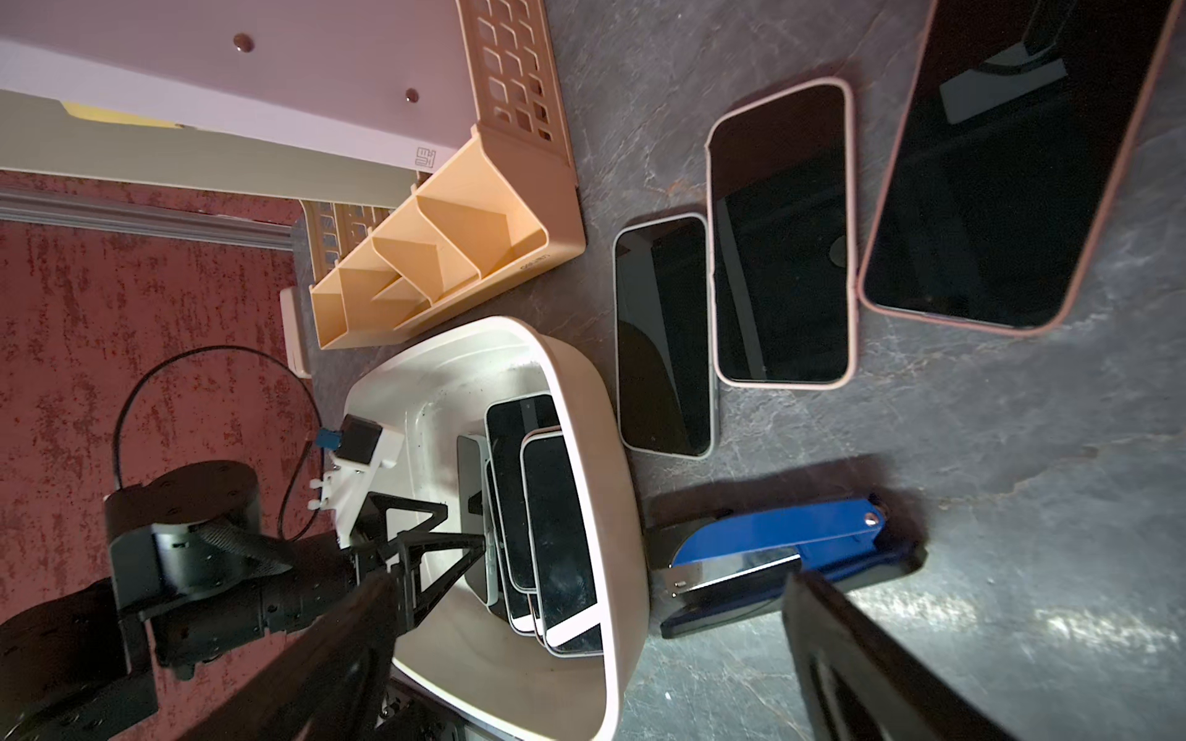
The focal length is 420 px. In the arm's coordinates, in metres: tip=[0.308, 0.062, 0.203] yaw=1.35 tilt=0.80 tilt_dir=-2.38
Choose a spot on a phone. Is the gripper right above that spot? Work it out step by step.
Phone: at (661, 251)
Spot straight below the gripper: (805, 444)
Offset right in the picture ≈ -0.092 m
Offset up in the picture ≈ 0.113 m
Picture right, in the arm's axes = (cos(yaw), sin(yaw)) = (cos(1.35), sin(1.35)) = (0.219, 0.976)
Picture up, in the arm's axes = (-sin(yaw), cos(yaw)) = (-0.976, 0.219)
Move = offset right * picture right + offset up * picture up = -0.092 * (0.219, 0.976) + 0.113 * (-0.976, 0.219) = (-0.130, -0.065) m
Goal = tip + move = (0.308, 0.062) + (-0.130, -0.065) = (0.178, -0.003) m
Length of the move = sqrt((-0.130)^2 + (-0.065)^2) = 0.145 m
Lined up (within 0.02 m)? 0.145 >= 0.02, so no
